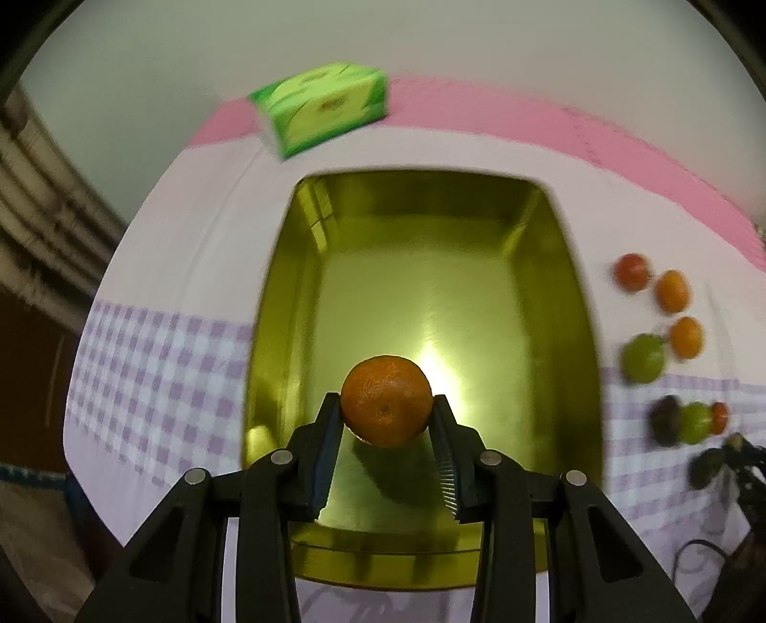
Taking the top-left corner as the origin, which would have the maximum y pixel coordinate, the orange at (387,398) or the green tissue pack?
A. the orange
B. the green tissue pack
A
If the picture were flipped upside down, would the orange at (387,398) be below the green tissue pack?
A. no
B. yes
A
